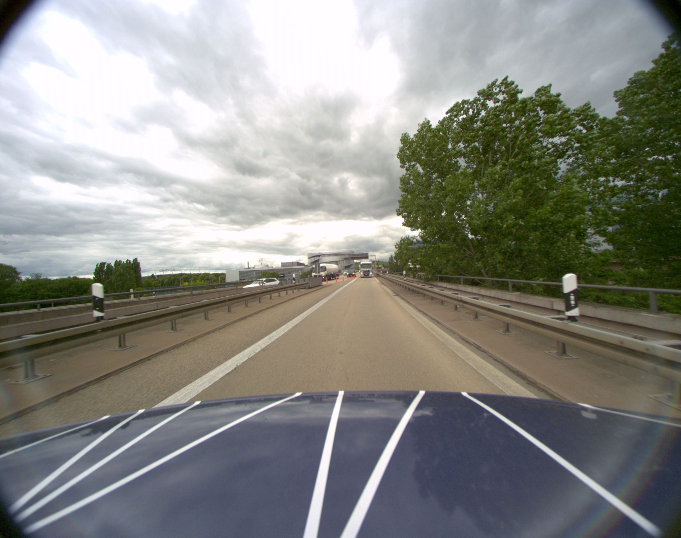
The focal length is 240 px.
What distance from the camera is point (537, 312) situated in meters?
5.22

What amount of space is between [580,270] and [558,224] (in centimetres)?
307

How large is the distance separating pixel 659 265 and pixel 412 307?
20.5 m

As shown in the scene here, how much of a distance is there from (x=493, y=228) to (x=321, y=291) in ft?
41.4

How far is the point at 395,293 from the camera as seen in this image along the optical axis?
51.9 feet

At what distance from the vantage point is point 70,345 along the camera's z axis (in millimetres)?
3528

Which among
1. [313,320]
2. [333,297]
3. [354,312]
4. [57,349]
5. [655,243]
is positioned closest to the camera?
[57,349]

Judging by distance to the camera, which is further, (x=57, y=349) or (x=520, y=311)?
(x=520, y=311)

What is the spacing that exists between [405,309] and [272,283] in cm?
1720

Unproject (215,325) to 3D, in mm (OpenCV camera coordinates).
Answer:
(-3864, 1628, 7313)

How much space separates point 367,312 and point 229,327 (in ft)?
15.8

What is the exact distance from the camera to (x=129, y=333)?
4507 millimetres

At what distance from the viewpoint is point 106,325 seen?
525 cm

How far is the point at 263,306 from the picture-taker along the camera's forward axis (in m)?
10.8

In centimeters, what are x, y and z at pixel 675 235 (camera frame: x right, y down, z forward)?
(1895, -206, 1358)

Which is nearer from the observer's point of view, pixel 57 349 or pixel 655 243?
pixel 57 349

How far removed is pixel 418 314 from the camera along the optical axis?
28.1ft

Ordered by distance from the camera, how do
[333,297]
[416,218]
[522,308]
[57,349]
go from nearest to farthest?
[57,349] → [522,308] → [416,218] → [333,297]

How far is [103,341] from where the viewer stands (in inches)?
159

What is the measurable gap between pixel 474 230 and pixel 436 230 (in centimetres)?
215

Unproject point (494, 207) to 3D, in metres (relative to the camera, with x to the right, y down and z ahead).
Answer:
(6.52, -2.75, 10.19)

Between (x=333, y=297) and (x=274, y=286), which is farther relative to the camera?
(x=274, y=286)

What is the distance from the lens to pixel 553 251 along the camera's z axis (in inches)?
388
